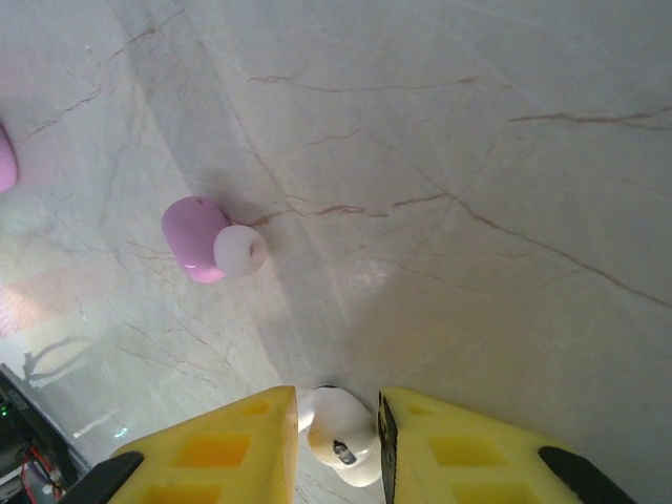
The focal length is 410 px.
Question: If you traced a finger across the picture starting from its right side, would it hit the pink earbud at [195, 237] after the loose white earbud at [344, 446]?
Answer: yes

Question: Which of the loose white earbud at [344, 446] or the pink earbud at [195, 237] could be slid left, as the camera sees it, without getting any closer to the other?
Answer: the pink earbud

